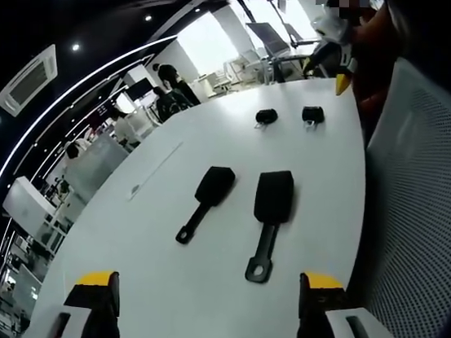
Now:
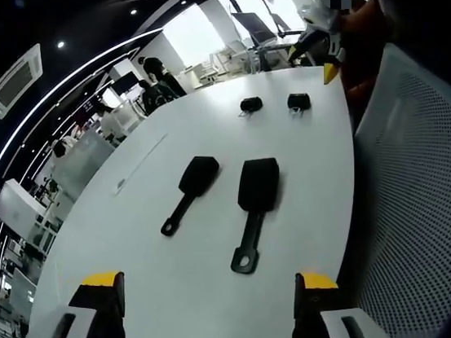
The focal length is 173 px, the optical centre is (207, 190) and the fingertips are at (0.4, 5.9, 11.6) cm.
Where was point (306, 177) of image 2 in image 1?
[319, 190]
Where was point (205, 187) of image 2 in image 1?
[221, 197]
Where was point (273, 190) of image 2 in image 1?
[288, 203]
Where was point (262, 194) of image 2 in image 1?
[277, 206]
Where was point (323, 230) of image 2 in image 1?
[335, 242]
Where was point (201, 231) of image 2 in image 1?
[216, 240]
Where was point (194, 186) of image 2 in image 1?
[210, 195]
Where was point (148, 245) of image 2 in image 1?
[161, 252]
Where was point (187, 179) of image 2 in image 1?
[203, 189]
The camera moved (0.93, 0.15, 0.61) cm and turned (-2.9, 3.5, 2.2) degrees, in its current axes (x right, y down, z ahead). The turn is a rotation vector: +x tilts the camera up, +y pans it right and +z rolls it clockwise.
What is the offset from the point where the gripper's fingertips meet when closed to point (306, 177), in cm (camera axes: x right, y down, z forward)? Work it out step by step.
Match in image 1: (319, 190)
Lens distortion: too large to triangulate
Depth ≈ 21.3 cm
Right of the camera ≈ 13.8 cm
Down from the camera ≈ -1.9 cm
From the fingertips = (right, down, depth) - fingertips = (13.8, -1.9, 21.3) - (0.4, 5.9, 11.6) = (13.4, -7.8, 9.7) cm
Between the fingers? no
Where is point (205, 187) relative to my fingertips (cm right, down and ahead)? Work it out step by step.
Match in image 1: (221, 197)
Lens distortion: small
With the camera's turn undone = (221, 197) rotated by (2.9, -3.5, -2.2) degrees = (210, 188)
Parallax in x = 210 - 205 = 5 px, too small to triangulate
Depth ≈ 29.5 cm
Right of the camera = (x - centre x) · depth / focal length = (205 - 207) · 29.5 / 173 = -0.3 cm
Down from the camera = (y - centre y) · depth / focal length = (187 - 190) · 29.5 / 173 = -0.5 cm
From the fingertips = (right, down, depth) - fingertips = (-0.3, -0.5, 29.5) - (0.4, 5.9, 11.6) = (-0.7, -6.4, 17.9) cm
Between the fingers? no
